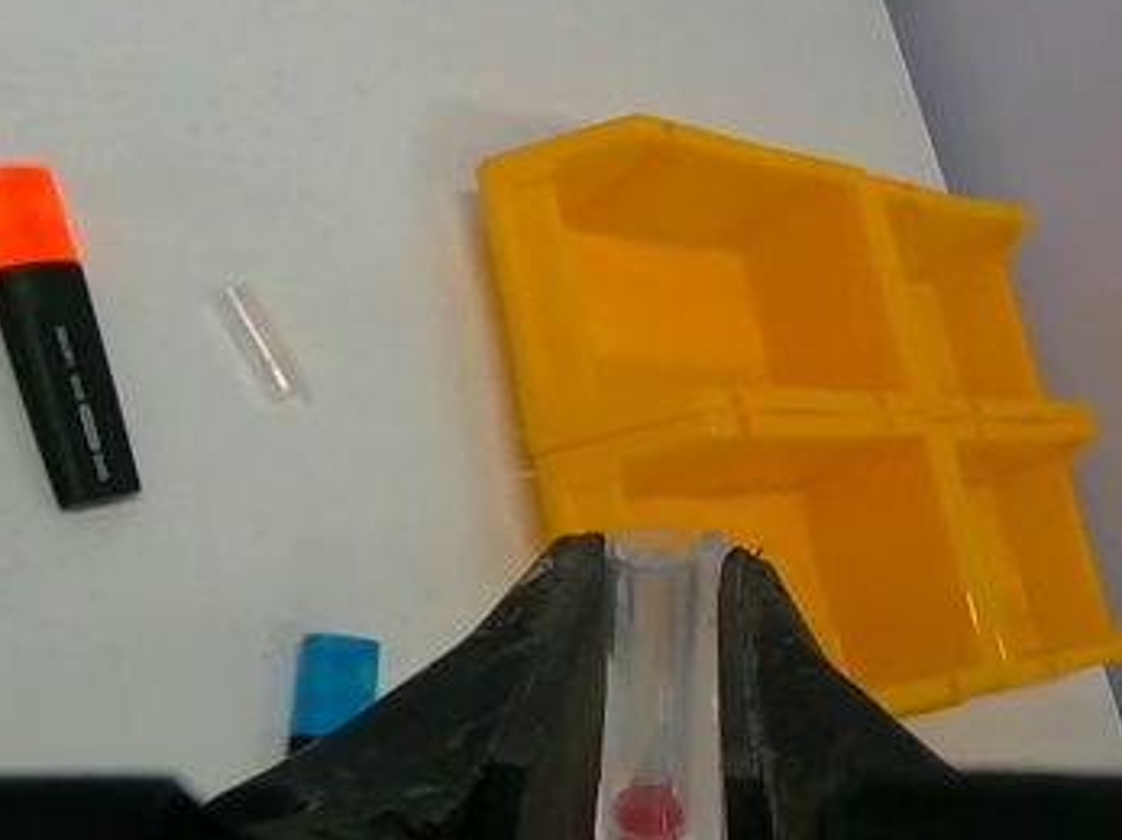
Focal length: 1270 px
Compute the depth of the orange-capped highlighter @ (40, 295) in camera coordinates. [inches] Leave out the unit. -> 14.5
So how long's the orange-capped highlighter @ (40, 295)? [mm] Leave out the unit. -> 104
